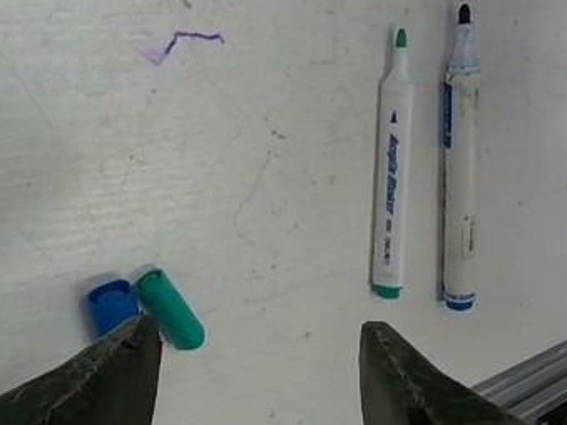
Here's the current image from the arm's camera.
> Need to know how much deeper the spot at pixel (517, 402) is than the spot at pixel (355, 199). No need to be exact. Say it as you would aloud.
Thirteen centimetres
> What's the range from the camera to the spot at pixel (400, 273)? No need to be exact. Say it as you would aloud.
Twenty-eight centimetres
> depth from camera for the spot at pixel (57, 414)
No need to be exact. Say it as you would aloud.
Nine centimetres
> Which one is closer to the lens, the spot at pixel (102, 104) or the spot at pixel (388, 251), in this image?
The spot at pixel (102, 104)
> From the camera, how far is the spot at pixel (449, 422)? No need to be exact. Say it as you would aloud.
Eight centimetres
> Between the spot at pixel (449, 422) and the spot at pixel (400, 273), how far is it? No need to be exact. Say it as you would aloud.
Twenty centimetres
